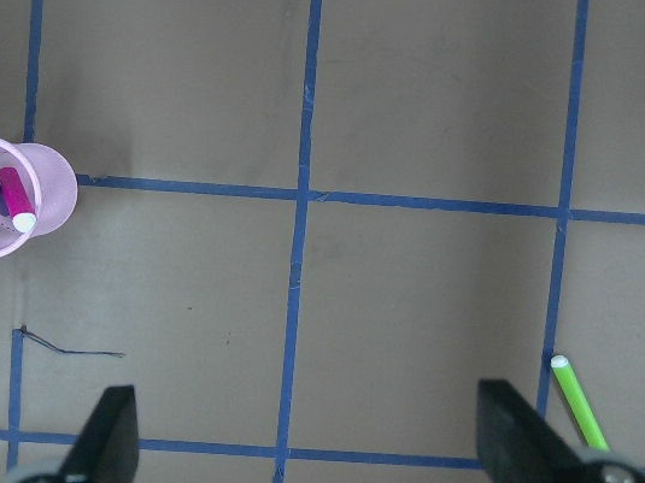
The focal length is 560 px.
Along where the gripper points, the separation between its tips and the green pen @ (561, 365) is 33.5 cm.
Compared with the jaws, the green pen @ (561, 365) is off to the right.
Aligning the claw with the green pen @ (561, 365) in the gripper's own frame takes 25.8 cm right and 13.6 cm down.
